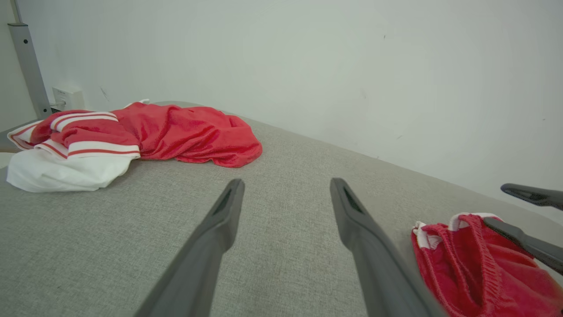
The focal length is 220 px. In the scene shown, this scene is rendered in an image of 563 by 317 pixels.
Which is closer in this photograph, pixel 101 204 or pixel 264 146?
pixel 101 204

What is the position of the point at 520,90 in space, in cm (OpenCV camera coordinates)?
(67.8, -17.8, 57.3)

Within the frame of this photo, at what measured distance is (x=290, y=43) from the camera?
60.9 cm

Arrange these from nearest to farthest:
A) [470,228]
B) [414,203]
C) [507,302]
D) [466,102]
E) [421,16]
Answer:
[507,302], [470,228], [414,203], [421,16], [466,102]

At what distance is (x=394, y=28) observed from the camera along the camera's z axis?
55.6 cm

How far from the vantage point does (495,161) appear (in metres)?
0.680

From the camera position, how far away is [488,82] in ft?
1.898

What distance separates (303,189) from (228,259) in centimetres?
12.7

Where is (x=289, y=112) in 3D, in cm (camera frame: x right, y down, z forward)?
(3.3, -13.4, 70.4)

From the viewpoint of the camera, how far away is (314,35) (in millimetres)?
591

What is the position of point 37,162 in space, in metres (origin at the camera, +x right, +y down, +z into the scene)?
(-0.229, 0.008, 0.196)

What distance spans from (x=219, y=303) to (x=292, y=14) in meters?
0.642

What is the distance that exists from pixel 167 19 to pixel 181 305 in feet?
2.535

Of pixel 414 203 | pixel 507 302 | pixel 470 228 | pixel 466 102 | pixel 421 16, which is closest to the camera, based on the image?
pixel 507 302

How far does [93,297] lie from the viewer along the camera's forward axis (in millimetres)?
139

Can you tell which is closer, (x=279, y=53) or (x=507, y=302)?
(x=507, y=302)

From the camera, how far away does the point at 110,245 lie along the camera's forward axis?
170mm

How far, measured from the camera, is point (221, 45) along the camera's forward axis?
637 mm

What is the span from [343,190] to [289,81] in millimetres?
613

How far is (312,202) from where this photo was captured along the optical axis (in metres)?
0.261

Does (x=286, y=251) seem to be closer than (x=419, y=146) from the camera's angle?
Yes

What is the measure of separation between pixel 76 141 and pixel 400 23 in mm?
698

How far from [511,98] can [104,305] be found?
36.83 inches
